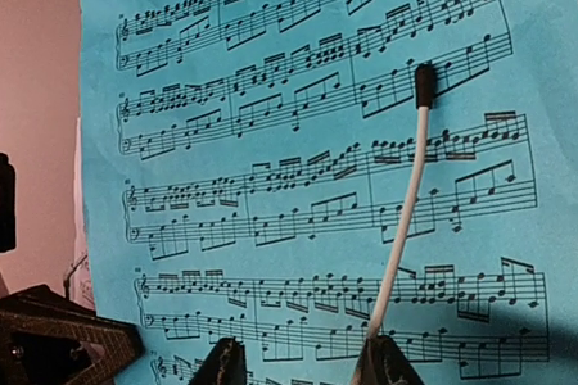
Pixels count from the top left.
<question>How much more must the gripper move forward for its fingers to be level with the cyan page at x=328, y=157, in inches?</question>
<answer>2.5 inches.</answer>
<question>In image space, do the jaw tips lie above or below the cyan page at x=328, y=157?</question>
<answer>Below.</answer>
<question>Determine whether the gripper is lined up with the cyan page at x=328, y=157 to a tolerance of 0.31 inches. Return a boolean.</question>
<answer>False</answer>
